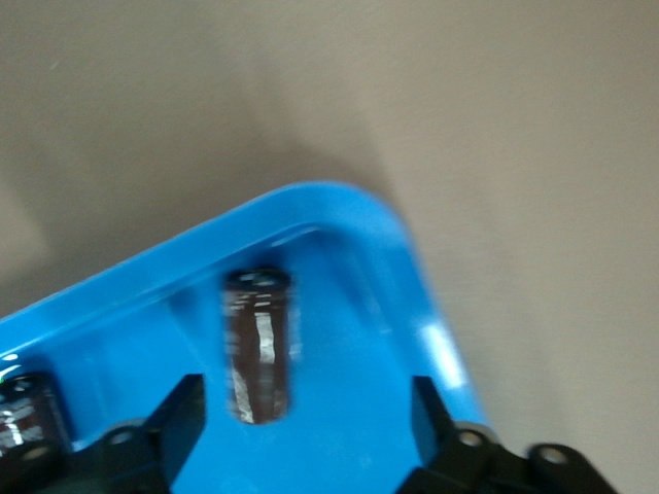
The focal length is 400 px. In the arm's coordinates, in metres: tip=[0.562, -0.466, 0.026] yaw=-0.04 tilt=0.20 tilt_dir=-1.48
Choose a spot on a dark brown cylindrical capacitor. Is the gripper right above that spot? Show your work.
Dark brown cylindrical capacitor: pixel (254, 292)
Where the gripper would land: (309, 365)
Gap right in the picture ≈ -0.019 m
Gap up in the picture ≈ 0.047 m
Picture right, in the arm's axes = (cos(yaw), sin(yaw)) = (cos(-0.04), sin(-0.04)) = (0.999, -0.040)
Picture up, in the arm's axes = (-sin(yaw), cos(yaw)) = (0.040, 0.999)
Move = gap right × picture right + gap up × picture up = -0.019 × (0.999, -0.040) + 0.047 × (0.040, 0.999) = (-0.017, 0.048) m
Goal = tip + move = (0.562, -0.466) + (-0.017, 0.048) = (0.545, -0.418) m
Length of the move = √((-0.017)² + 0.048²) = 0.051 m
Lined up (within 0.02 m)? 0.051 ≥ 0.02, so no
